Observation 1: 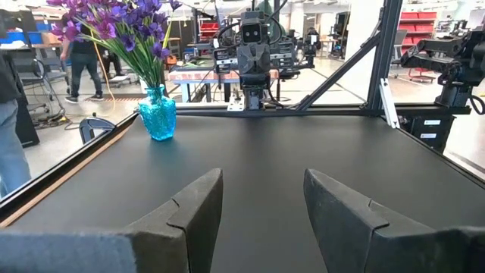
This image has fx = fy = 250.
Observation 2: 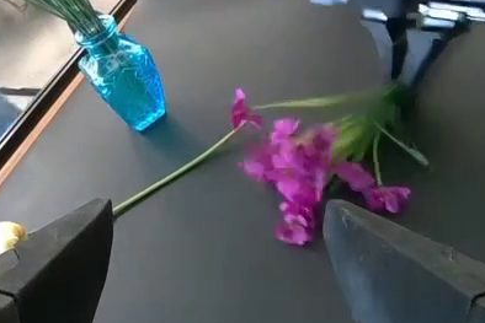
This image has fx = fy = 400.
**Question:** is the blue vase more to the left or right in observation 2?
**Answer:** left

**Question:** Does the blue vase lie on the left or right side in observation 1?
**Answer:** left

